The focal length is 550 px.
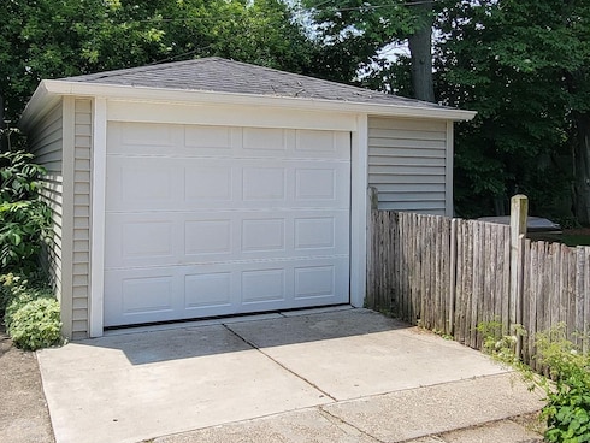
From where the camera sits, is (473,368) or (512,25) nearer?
(473,368)

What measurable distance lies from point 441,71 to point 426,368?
446 inches

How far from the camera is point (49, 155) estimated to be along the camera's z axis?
6.28 meters

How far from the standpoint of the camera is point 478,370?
464 cm

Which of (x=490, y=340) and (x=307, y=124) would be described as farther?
(x=307, y=124)

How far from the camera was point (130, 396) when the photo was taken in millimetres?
3906

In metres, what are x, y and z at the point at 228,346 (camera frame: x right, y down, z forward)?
(-0.63, 1.16, 5.12)

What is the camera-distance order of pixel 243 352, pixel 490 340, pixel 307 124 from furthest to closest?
pixel 307 124 > pixel 243 352 > pixel 490 340

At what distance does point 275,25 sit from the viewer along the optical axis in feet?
45.0

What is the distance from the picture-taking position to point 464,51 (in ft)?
43.3

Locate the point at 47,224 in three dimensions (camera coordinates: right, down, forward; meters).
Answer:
(-2.73, 0.03, 5.90)

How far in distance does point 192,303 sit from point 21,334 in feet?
5.66

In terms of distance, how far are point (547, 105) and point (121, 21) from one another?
10.6m

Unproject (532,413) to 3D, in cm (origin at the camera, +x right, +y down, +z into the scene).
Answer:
(158, 128, 380)

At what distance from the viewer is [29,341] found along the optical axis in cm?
493

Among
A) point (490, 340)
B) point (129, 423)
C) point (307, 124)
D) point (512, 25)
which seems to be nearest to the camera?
point (129, 423)

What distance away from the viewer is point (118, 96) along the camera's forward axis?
16.9 feet

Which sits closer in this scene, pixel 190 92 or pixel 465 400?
pixel 465 400

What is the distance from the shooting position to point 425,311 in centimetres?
584

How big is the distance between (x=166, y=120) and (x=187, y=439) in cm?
334

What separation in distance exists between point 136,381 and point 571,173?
15.4m

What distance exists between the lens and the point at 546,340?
161 inches

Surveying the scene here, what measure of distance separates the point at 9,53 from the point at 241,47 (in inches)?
205
